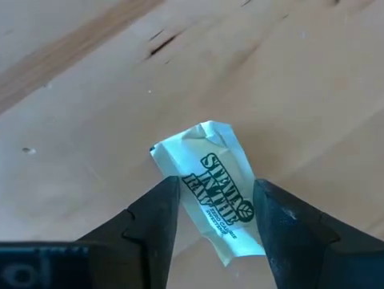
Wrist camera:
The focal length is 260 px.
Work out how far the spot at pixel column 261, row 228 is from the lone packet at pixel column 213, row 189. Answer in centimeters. about 2.5cm
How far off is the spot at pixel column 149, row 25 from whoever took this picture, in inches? about 3.6in
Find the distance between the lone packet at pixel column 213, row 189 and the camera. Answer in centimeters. about 10.3cm
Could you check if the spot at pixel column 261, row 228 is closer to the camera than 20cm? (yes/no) yes
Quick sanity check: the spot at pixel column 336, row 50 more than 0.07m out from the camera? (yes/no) yes
